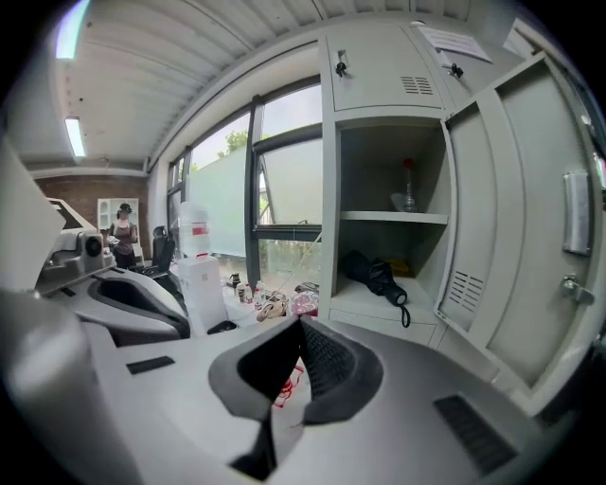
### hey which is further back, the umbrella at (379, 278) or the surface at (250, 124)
The surface at (250, 124)

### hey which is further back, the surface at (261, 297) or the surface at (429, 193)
The surface at (261, 297)

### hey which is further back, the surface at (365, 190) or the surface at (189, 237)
The surface at (189, 237)

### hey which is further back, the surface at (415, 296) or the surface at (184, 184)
The surface at (184, 184)

